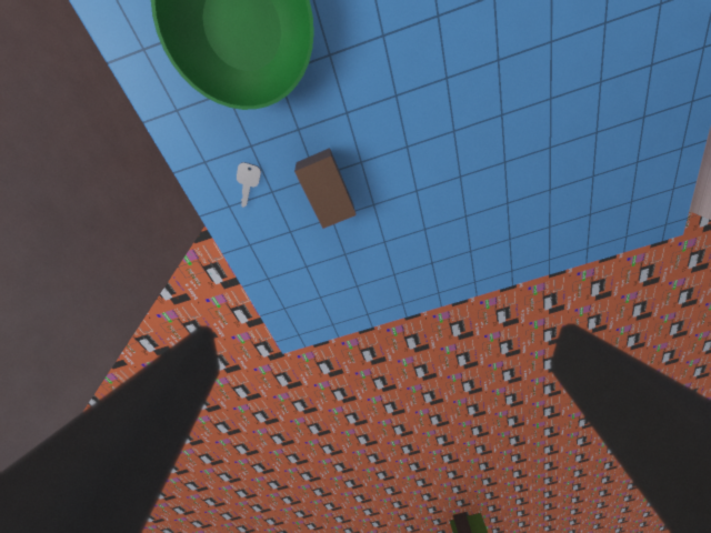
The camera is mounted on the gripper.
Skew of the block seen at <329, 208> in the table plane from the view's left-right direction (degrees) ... 69
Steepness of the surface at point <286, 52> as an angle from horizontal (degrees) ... 39
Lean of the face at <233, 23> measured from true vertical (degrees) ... 90
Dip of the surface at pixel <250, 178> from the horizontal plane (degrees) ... 0
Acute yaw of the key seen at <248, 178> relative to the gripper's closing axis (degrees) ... 71
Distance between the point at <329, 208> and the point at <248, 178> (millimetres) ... 96
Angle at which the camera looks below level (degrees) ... 58
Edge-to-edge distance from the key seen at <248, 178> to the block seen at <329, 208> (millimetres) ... 40
